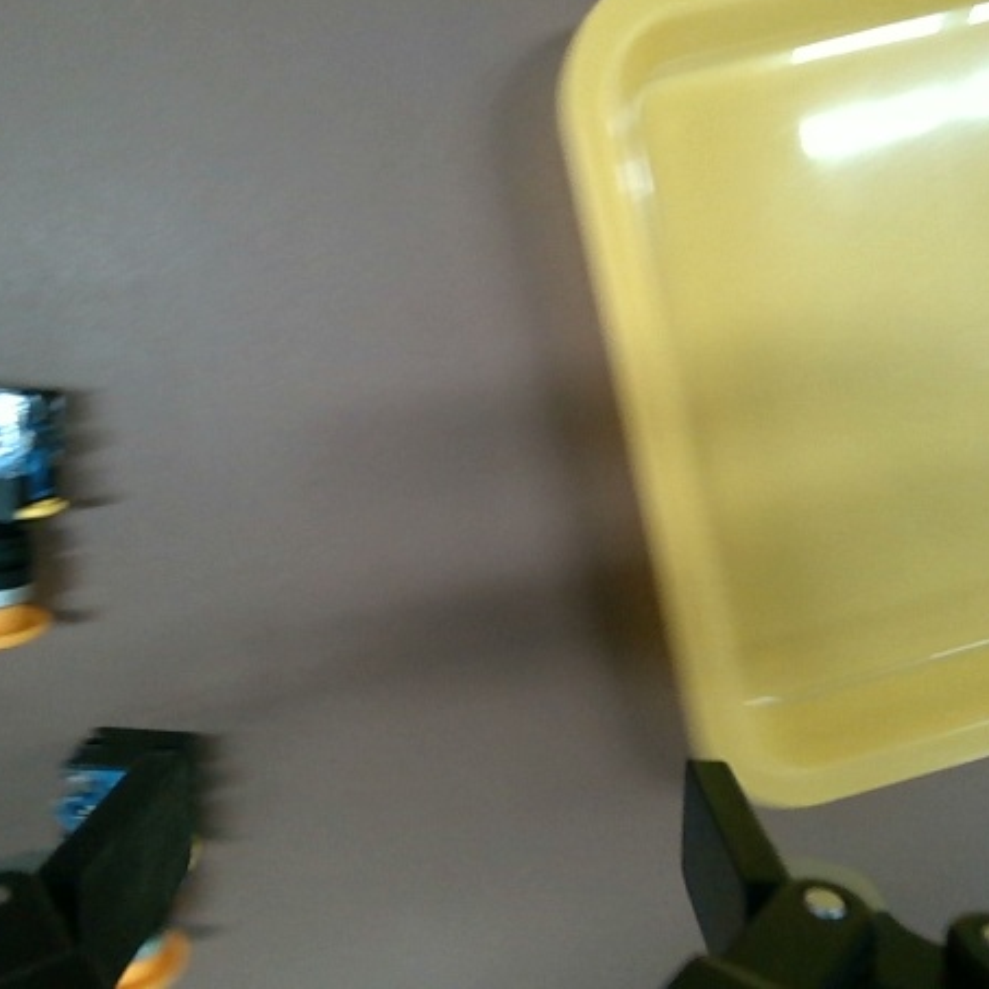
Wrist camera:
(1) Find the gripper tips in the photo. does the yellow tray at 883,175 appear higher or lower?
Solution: higher
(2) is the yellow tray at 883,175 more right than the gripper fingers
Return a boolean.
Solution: true
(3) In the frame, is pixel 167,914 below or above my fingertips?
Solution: below
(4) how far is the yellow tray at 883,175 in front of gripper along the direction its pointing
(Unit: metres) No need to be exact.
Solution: 0.13 metres
